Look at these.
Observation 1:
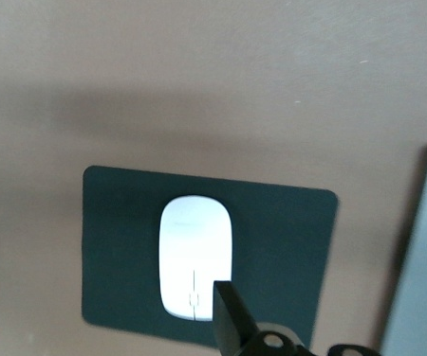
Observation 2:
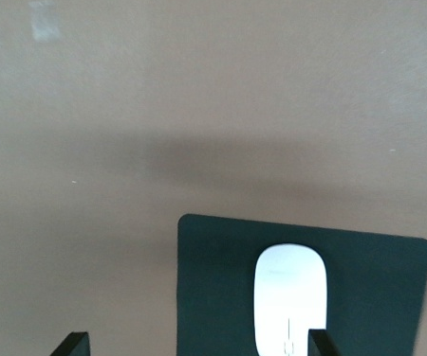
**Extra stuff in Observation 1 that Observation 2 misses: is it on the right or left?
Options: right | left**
right

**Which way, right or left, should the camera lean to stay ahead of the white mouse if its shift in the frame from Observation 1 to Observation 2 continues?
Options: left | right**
right

